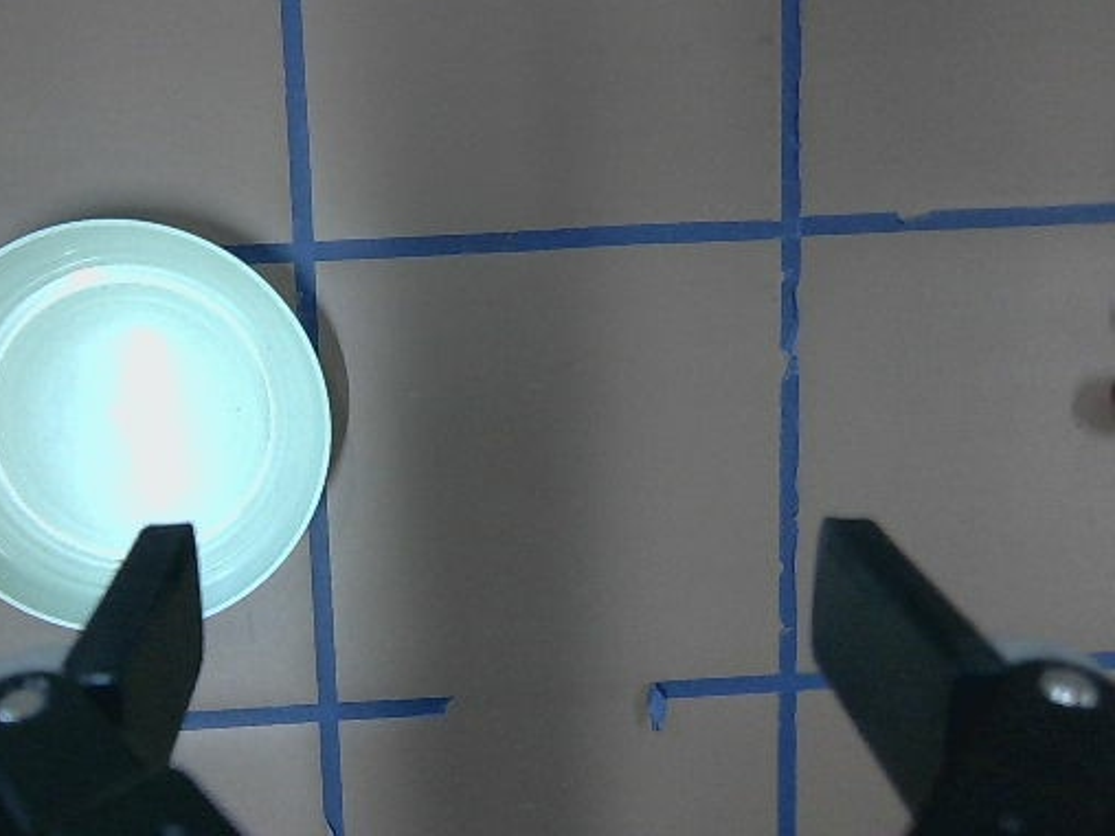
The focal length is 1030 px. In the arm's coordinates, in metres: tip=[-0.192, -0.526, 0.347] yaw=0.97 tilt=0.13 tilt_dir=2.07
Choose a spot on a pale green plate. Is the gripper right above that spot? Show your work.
Pale green plate: at (113, 380)
Spot straight below the gripper: (428, 321)
Gap right in the picture ≈ -0.151 m
Gap up in the picture ≈ -0.025 m
Picture right, in the arm's axes = (cos(yaw), sin(yaw)) = (cos(0.97), sin(0.97)) = (0.565, 0.825)
Picture up, in the arm's axes = (-sin(yaw), cos(yaw)) = (-0.825, 0.565)
Move = gap right · picture right + gap up · picture up = -0.151 · (0.565, 0.825) + (-0.025) · (-0.825, 0.565) = (-0.065, -0.139) m
New position = tip + move = (-0.192, -0.526) + (-0.065, -0.139) = (-0.257, -0.665) m
Length of the move = √((-0.065)² + (-0.139)²) = 0.153 m
Lined up (within 0.02 m)? 0.153 ≥ 0.02, so no
